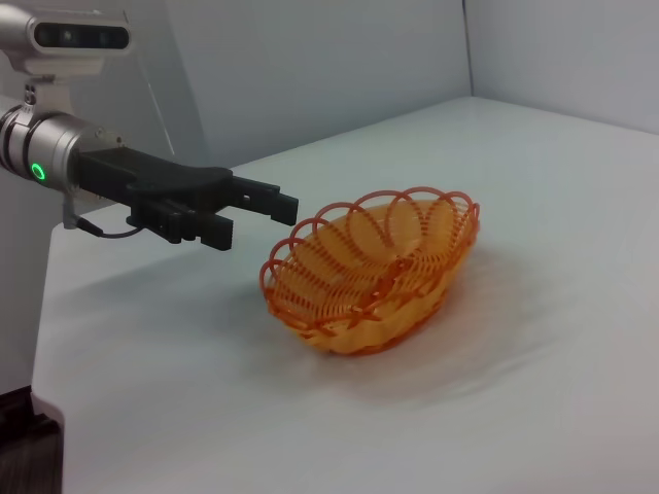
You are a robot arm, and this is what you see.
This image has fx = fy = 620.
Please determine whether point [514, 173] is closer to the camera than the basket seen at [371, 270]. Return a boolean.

false

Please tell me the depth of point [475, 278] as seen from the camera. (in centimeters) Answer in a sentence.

Seen from the camera, point [475, 278] lies at a depth of 43.9 cm.

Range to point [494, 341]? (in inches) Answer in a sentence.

Measured from the camera, point [494, 341] is 14.6 in away.

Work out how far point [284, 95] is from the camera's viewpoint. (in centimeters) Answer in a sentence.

Along the camera's viewing axis, point [284, 95] is 83.2 cm out.

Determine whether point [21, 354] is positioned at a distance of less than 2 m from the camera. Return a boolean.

true

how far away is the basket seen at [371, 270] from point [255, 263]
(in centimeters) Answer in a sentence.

The vector from point [255, 263] to the basket seen at [371, 270] has a length of 13.0 cm.

